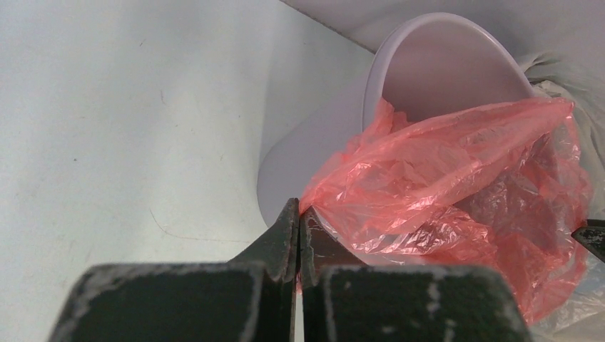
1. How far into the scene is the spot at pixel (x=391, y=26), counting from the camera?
The camera is 538 mm from the spot at pixel (x=391, y=26).
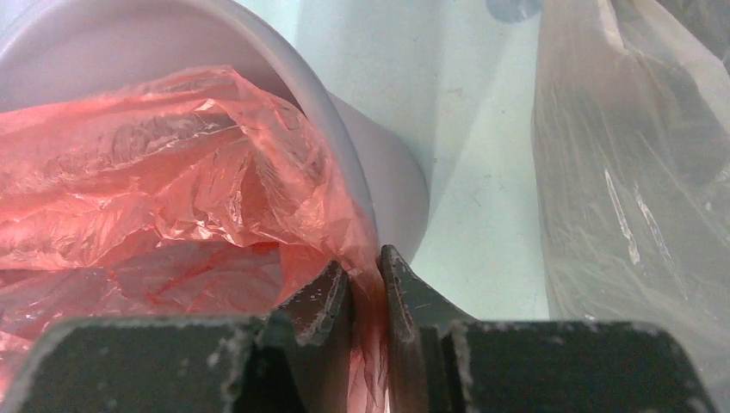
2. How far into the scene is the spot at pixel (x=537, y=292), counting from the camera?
The camera is 356 mm from the spot at pixel (x=537, y=292).
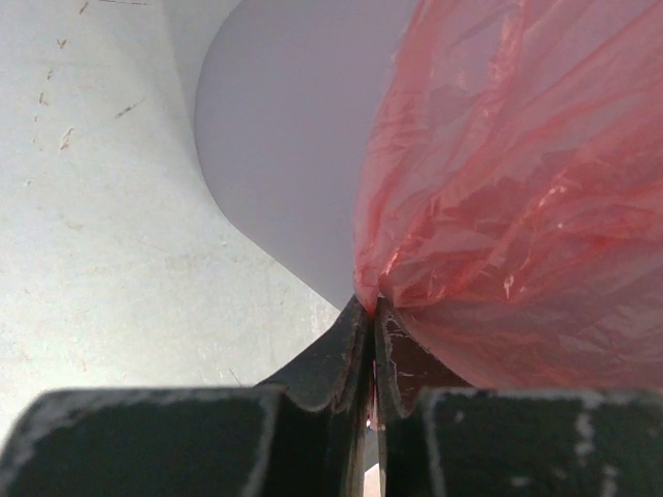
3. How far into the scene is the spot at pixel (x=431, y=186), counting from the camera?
The camera is 163 mm from the spot at pixel (x=431, y=186).
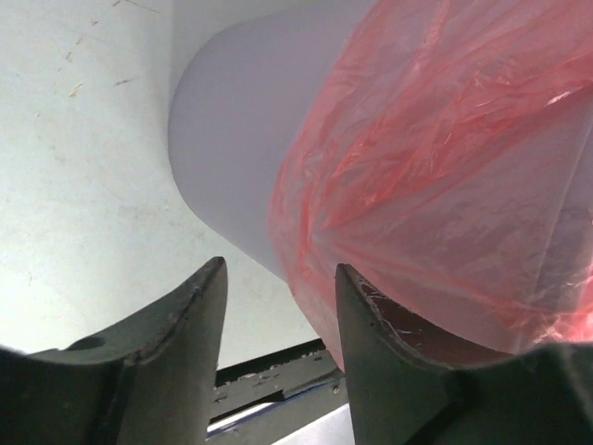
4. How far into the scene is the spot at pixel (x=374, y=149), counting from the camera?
The camera is 150 mm from the spot at pixel (x=374, y=149).
